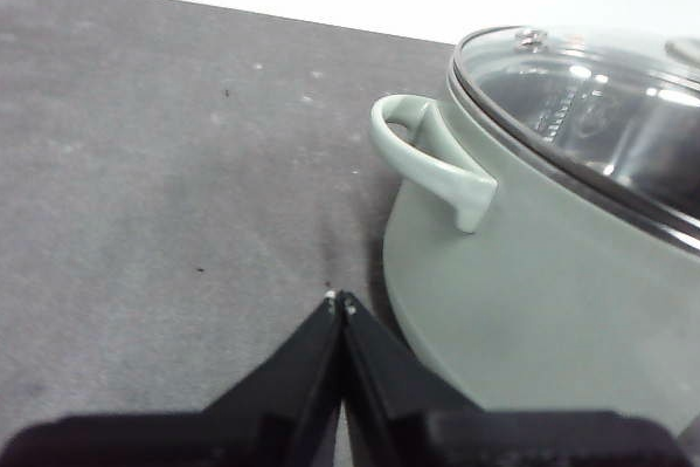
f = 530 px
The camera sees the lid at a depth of 13.2 in.
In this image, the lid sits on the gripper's right.
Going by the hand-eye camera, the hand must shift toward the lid up.
